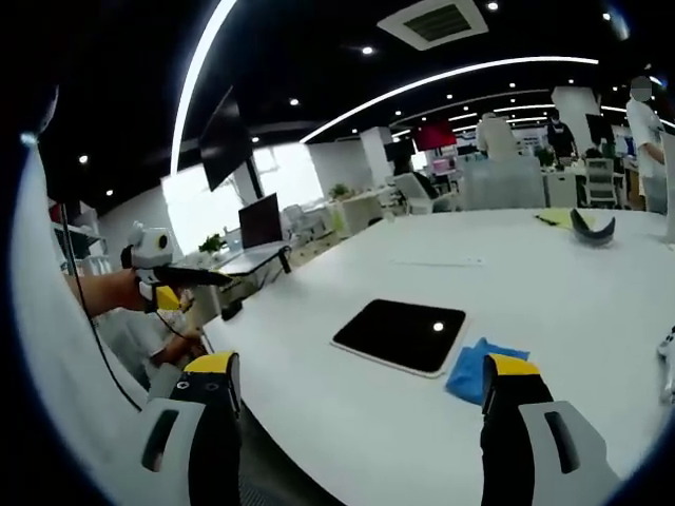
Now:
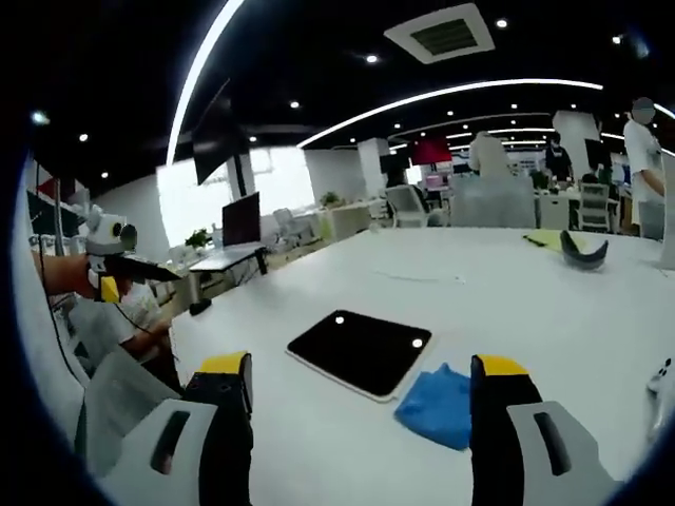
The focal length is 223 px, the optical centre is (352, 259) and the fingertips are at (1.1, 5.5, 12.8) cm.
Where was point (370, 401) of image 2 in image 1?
[421, 378]
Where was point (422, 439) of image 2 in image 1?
[472, 405]
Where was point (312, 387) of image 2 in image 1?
[364, 372]
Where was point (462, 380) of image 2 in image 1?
[499, 351]
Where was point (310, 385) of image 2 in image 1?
[359, 370]
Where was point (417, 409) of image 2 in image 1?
[467, 379]
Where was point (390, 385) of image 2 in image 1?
[438, 362]
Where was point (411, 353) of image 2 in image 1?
[451, 332]
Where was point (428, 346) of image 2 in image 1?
[464, 325]
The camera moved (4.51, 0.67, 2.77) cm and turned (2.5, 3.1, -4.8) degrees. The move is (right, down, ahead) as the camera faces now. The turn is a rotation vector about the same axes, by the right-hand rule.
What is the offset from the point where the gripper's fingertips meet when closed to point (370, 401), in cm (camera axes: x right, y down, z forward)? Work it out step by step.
Match in image 1: (421, 378)
Lens distortion: too large to triangulate
Depth by eye ≈ 25.1 cm
Right of the camera ≈ 2.4 cm
Down from the camera ≈ 18.7 cm
Offset = (right, down, depth) − fingertips = (2.4, 18.7, 25.1) − (1.1, 5.5, 12.8) = (1.3, 13.2, 12.3) cm
Between the fingers? no
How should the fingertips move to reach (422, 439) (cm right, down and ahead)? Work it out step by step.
Match in image 1: (472, 405)
Lens distortion: too large to triangulate
Depth by eye ≈ 17.8 cm
Right of the camera ≈ 7.7 cm
Down from the camera ≈ 19.9 cm
Offset = (right, down, depth) − fingertips = (7.7, 19.9, 17.8) − (1.1, 5.5, 12.8) = (6.6, 14.4, 5.0) cm
Between the fingers? no
